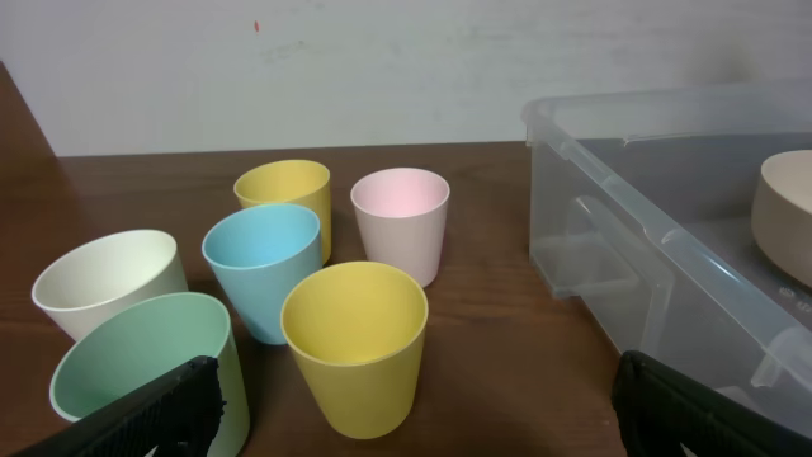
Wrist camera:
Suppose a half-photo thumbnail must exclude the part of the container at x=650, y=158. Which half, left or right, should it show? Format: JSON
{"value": "left"}
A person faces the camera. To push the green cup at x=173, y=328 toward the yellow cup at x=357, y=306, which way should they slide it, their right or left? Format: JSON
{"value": "left"}
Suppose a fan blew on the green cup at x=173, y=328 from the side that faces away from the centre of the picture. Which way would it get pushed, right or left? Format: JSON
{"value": "right"}
